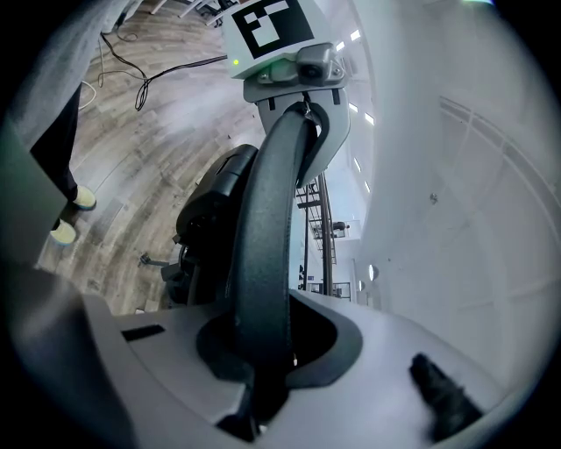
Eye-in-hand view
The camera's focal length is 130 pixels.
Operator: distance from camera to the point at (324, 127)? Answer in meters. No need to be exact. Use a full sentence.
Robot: The estimated depth of the point at (324, 127) from the camera is 0.11 m.
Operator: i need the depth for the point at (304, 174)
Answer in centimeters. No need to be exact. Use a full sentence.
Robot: Relative to the camera, the point at (304, 174) sits at a depth of 14 cm.
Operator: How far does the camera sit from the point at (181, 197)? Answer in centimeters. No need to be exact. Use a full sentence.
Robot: Seen from the camera, the point at (181, 197) lies at a depth of 93 cm.
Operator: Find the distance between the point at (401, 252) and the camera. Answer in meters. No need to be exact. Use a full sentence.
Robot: The camera is separated from the point at (401, 252) by 3.20 m.
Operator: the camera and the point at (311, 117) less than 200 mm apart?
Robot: yes
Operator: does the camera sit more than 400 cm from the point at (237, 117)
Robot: no
